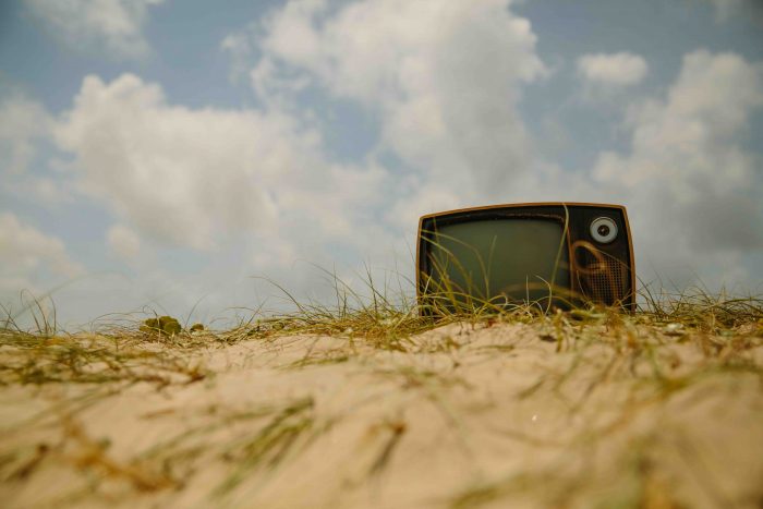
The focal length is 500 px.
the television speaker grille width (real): 0.15 m
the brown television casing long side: 0.65 m
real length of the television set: 0.66 m
